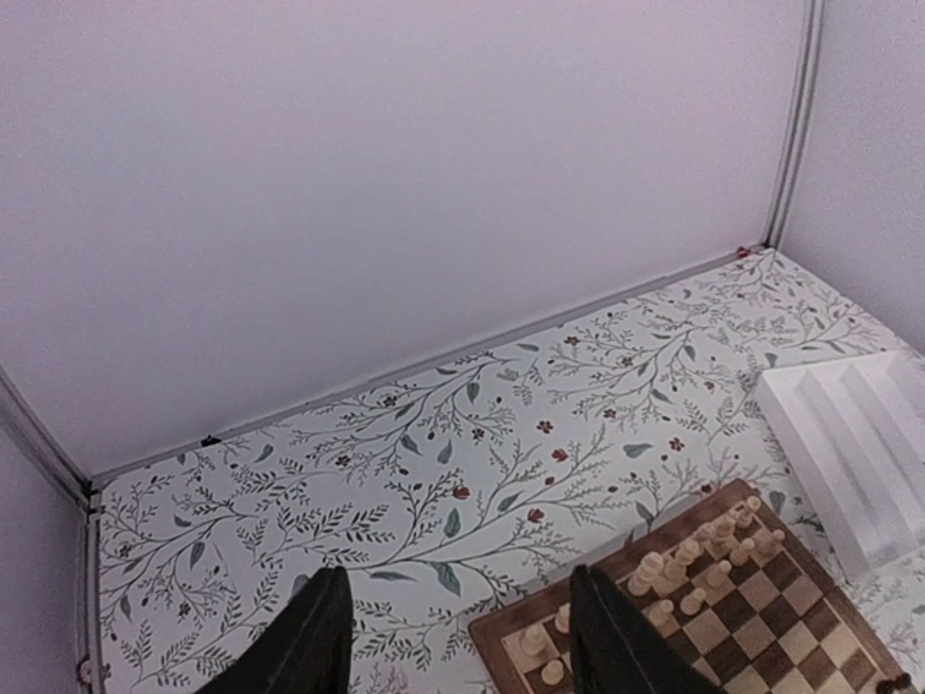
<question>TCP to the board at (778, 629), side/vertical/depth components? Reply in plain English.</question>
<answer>10.0 inches to the right, 9.6 inches down and 4.0 inches forward to reach the board.</answer>
